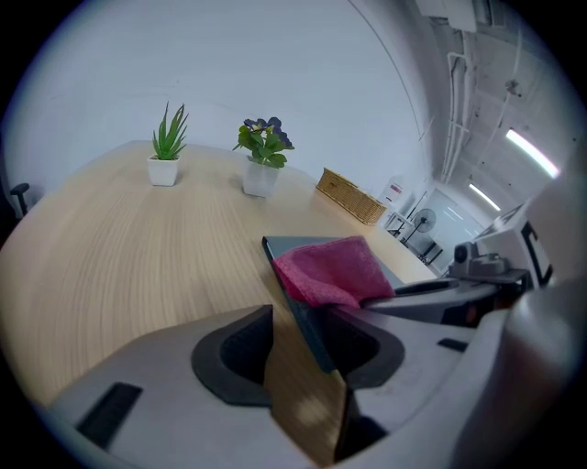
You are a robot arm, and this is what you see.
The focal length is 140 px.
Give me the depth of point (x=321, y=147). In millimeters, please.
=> approx. 932 millimeters
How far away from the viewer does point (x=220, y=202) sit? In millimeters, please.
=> approx. 212 millimeters
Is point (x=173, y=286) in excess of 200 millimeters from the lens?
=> no
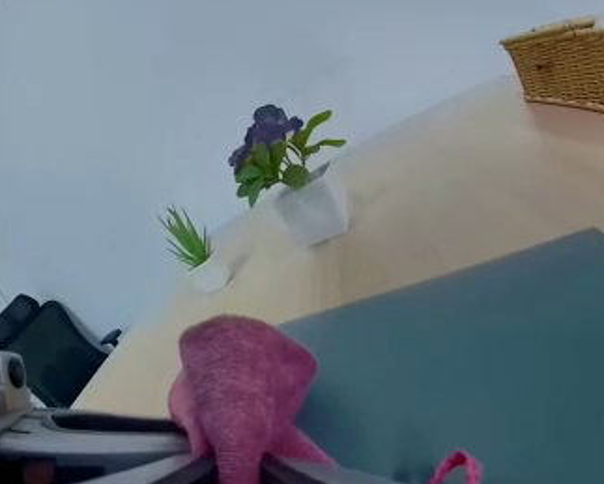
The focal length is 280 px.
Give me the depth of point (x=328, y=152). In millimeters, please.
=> approx. 879 millimeters
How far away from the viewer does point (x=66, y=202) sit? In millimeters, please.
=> approx. 1043 millimeters
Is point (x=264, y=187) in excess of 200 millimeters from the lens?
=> yes
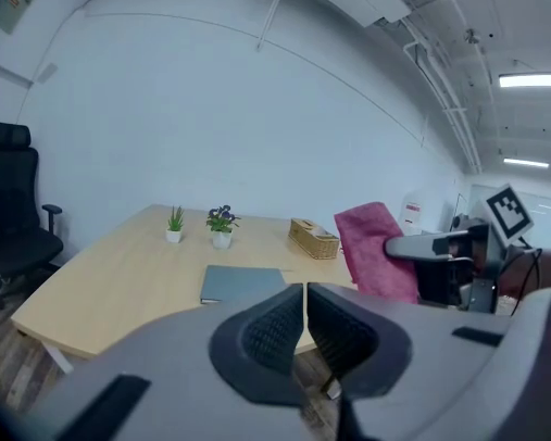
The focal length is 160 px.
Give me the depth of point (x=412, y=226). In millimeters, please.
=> approx. 1679 millimeters
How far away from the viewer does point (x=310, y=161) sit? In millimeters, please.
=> approx. 1282 millimeters
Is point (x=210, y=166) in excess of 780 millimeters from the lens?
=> yes
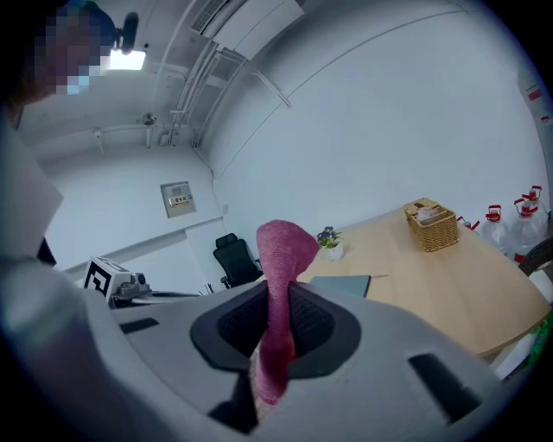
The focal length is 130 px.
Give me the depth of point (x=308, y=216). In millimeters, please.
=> approx. 1329 millimeters
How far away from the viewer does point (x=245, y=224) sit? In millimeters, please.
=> approx. 2059 millimeters
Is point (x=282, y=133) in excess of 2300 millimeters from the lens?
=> no
